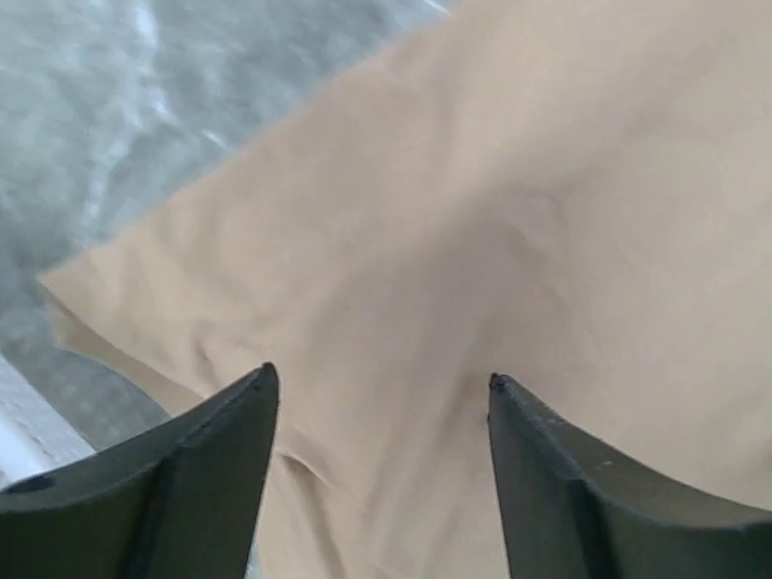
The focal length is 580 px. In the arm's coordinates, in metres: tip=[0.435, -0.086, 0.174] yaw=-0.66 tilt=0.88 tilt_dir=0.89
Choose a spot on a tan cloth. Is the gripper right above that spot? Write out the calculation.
Tan cloth: at (599, 187)
Where the gripper would land: (387, 348)
Offset right in the picture: about 0.112 m
Offset up in the picture: about 0.088 m
Picture right, in the arm's axes = (cos(yaw), sin(yaw)) = (cos(-0.66), sin(-0.66)) = (0.790, -0.613)
Picture up, in the arm's axes = (-sin(yaw), cos(yaw)) = (0.613, 0.790)
Move = offset right * picture right + offset up * picture up = 0.112 * (0.790, -0.613) + 0.088 * (0.613, 0.790) = (0.142, 0.001) m
Goal = tip + move = (0.435, -0.086) + (0.142, 0.001) = (0.577, -0.085) m
Distance to move = sqrt(0.142^2 + 0.001^2) = 0.142 m
Lined up (within 0.02 m)? 0.142 >= 0.02, so no
